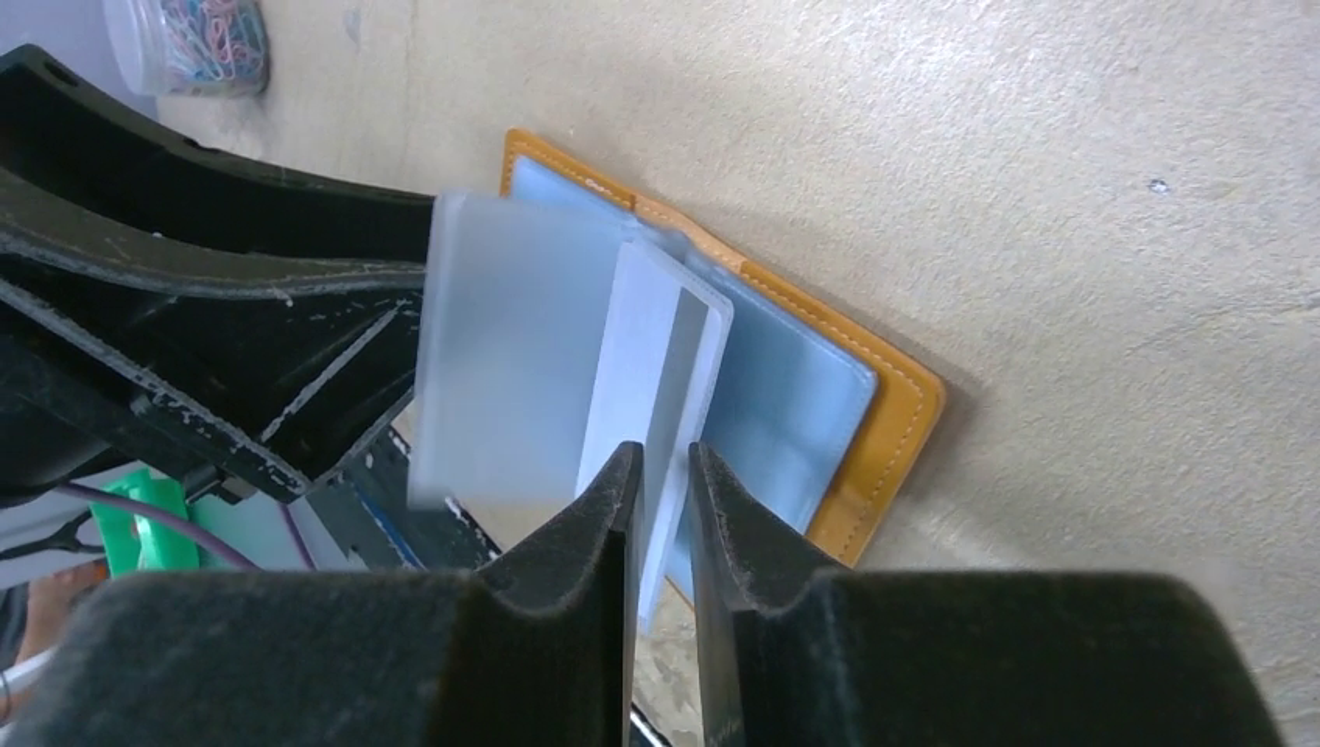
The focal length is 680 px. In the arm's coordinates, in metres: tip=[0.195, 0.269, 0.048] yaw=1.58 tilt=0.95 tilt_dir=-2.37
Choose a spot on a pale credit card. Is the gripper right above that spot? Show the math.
Pale credit card: pixel (654, 350)
Where the gripper would land: (751, 421)
Gap right in the picture ≈ -0.018 m
Gap up in the picture ≈ 0.018 m
Picture right, in the arm's axes = (cos(yaw), sin(yaw)) = (cos(1.58), sin(1.58)) = (-0.009, 1.000)
Picture up, in the arm's axes = (-sin(yaw), cos(yaw)) = (-1.000, -0.009)
Move = gap right * picture right + gap up * picture up = -0.018 * (-0.009, 1.000) + 0.018 * (-1.000, -0.009) = (-0.018, -0.018) m
New position = tip + move = (0.195, 0.269) + (-0.018, -0.018) = (0.177, 0.251) m
Distance to move = sqrt((-0.018)^2 + (-0.018)^2) = 0.025 m
Lined up (within 0.02 m)? 0.025 >= 0.02, so no
